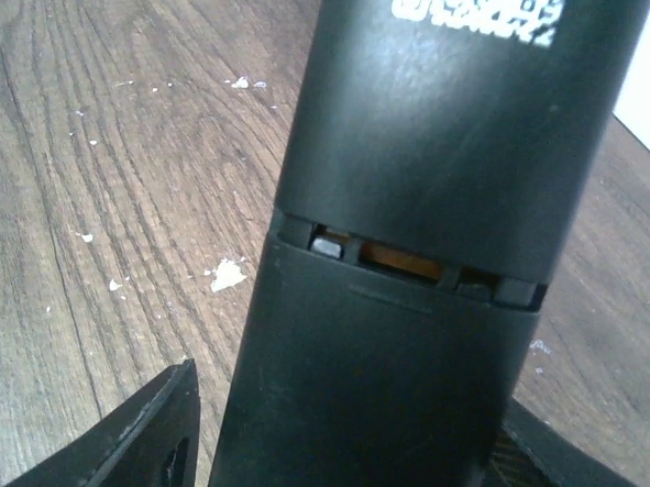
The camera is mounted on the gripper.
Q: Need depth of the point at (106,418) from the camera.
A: The camera is 6.7 cm from the point at (106,418).
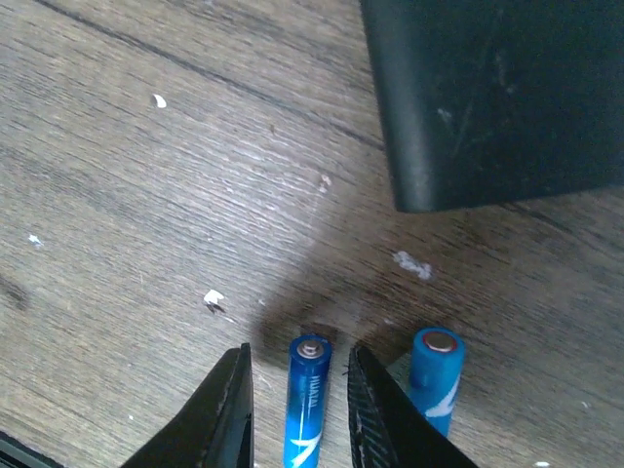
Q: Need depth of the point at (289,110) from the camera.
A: The camera is 7.5 cm from the point at (289,110).
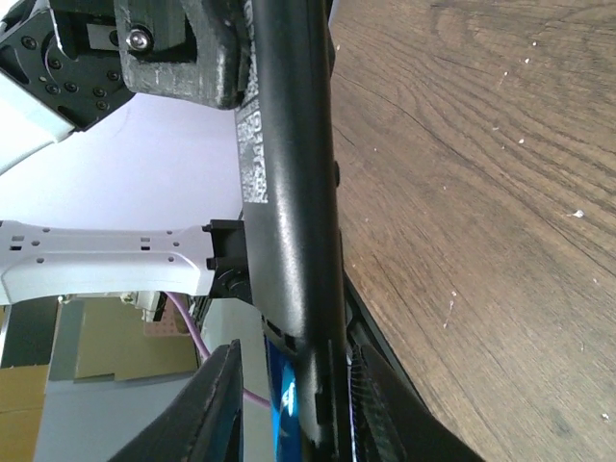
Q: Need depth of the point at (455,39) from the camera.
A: The camera is 34.1 cm from the point at (455,39).
